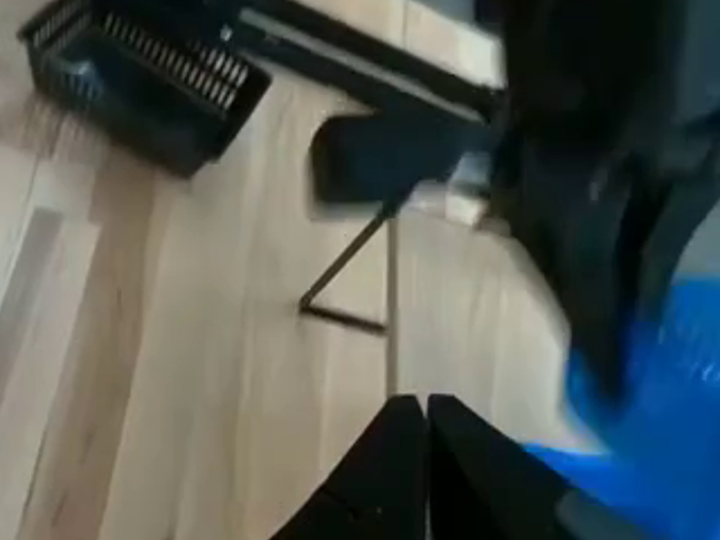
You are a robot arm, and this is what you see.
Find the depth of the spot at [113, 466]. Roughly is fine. 44 centimeters
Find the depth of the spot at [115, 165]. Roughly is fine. 54 centimeters
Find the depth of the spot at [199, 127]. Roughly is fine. 59 centimeters
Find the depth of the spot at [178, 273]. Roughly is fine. 52 centimeters
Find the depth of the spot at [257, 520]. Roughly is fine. 46 centimeters
